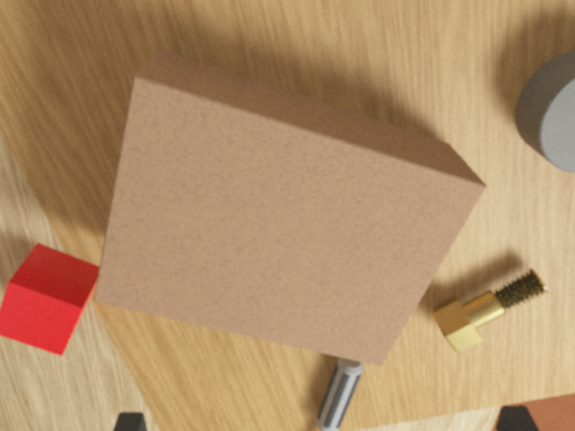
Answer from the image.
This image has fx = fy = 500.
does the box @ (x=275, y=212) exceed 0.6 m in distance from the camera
Nope.
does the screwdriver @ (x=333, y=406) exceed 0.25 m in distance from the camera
Yep.
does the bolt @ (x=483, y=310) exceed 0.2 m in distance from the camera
Yep.
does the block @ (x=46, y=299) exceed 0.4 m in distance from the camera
Nope.
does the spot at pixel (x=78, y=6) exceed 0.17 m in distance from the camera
Yep.
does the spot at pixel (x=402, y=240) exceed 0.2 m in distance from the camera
Yep.
